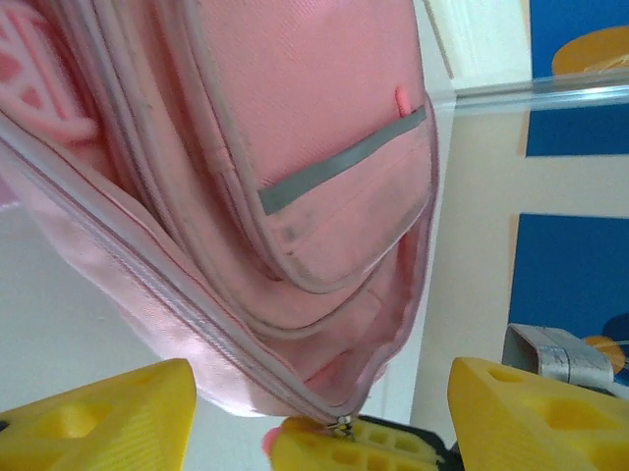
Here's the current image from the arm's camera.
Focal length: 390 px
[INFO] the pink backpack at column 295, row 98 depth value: 167 millimeters
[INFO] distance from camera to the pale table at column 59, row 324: 166 millimeters
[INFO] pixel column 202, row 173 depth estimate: 126 millimeters
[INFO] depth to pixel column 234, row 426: 268 millimeters
